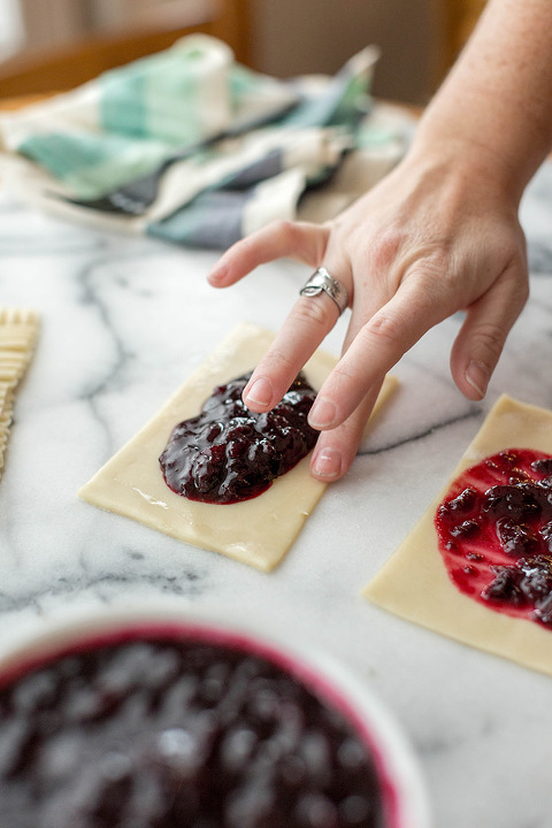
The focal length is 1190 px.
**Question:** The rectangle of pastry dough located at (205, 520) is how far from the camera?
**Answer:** Roughly 45.6 cm.

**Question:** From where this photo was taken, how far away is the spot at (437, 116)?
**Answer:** Roughly 55.7 cm.

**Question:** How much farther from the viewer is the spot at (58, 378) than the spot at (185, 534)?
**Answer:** Roughly 8.1 cm.

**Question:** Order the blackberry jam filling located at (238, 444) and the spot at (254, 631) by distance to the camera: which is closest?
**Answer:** The spot at (254, 631).

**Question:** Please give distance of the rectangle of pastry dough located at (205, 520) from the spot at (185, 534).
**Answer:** Roughly 1.0 cm.

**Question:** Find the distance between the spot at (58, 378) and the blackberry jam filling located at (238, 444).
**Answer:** Roughly 11.0 cm.

